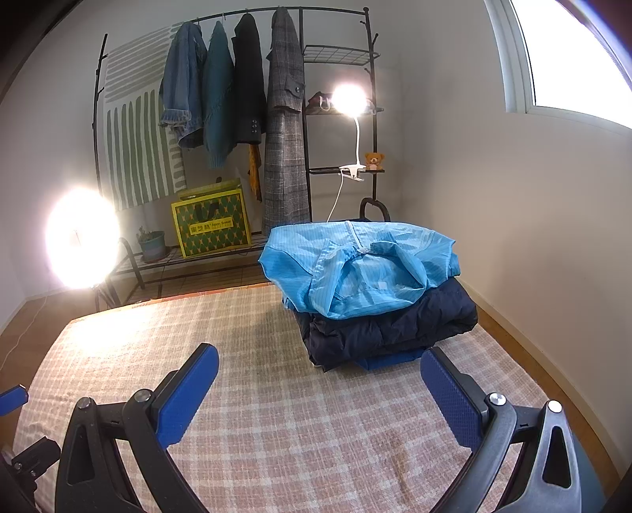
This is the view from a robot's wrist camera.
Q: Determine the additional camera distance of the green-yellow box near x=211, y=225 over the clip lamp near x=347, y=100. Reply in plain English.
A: It's 251 mm deeper.
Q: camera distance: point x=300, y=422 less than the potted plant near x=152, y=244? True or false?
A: True.
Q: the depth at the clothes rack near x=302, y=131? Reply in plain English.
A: Depth: 947 mm.
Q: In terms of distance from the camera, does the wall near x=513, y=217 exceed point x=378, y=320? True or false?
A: True.
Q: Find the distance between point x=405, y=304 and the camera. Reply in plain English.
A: 318 mm.
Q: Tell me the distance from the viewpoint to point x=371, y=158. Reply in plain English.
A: Roughly 1109 mm.
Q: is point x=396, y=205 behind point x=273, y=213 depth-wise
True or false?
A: True.
